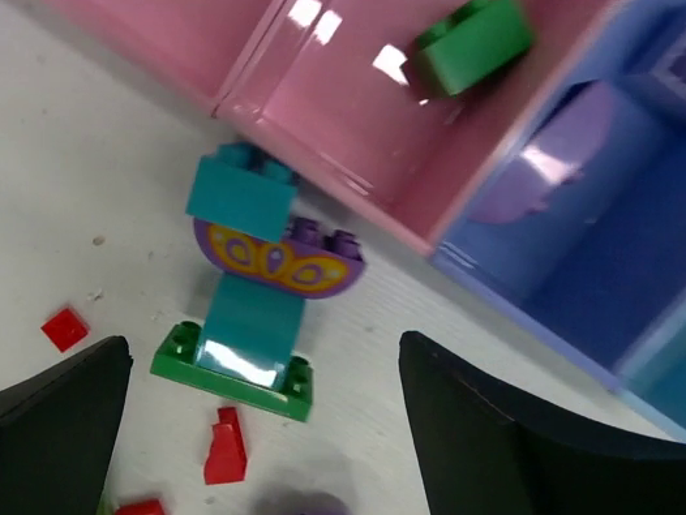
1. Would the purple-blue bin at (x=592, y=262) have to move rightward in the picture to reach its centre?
No.
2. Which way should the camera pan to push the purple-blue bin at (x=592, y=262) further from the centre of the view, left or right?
Left.
